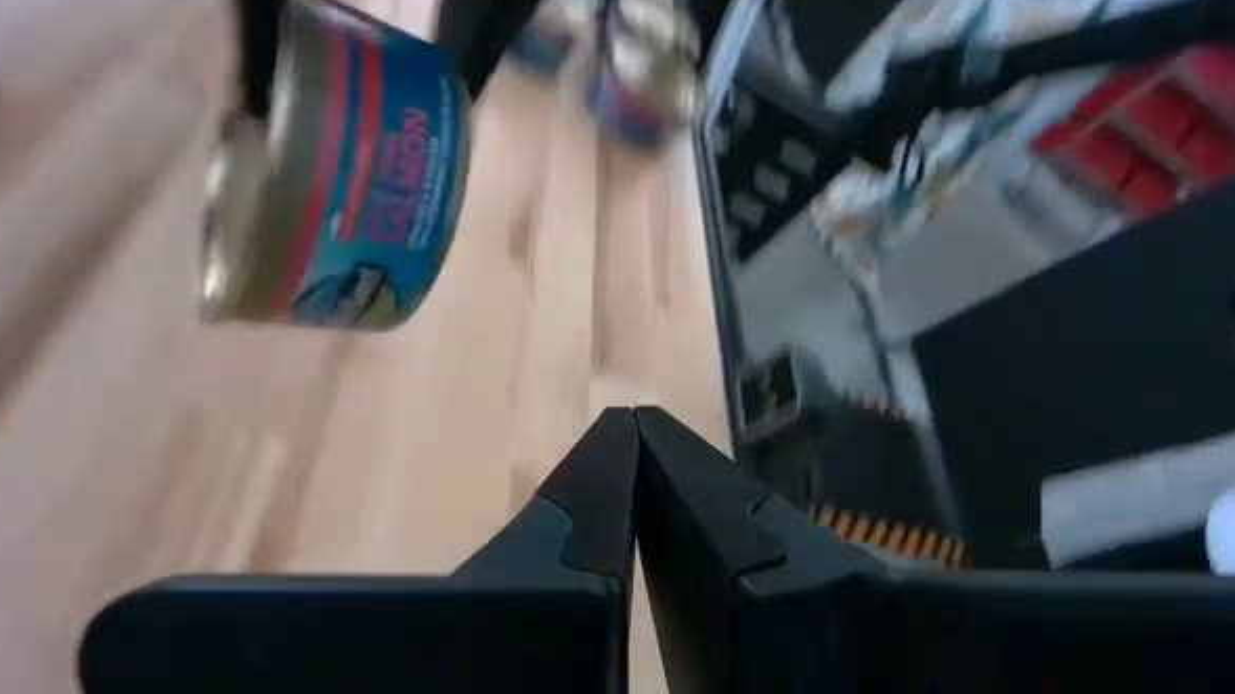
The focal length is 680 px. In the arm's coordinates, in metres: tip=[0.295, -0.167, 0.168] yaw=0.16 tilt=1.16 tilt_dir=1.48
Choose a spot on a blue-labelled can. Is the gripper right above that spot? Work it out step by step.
Blue-labelled can: at (336, 179)
Going straight down, the gripper lands: below the image
Offset right in the image ≈ -0.057 m
Offset up in the image ≈ 0.054 m
Image right, in the arm's axes = (cos(yaw), sin(yaw)) = (cos(0.16), sin(0.16)) = (0.987, 0.159)
Image up, in the arm's axes = (-sin(yaw), cos(yaw)) = (-0.159, 0.987)
Move = offset right × image right + offset up × image up = -0.057 × (0.987, 0.159) + 0.054 × (-0.159, 0.987) = (-0.065, 0.044) m
Goal = tip + move = (0.295, -0.167) + (-0.065, 0.044) = (0.230, -0.123) m
Distance to move = √((-0.065)² + 0.044²) = 0.078 m
Lined up (within 0.02 m)? 0.078 ≥ 0.02, so no
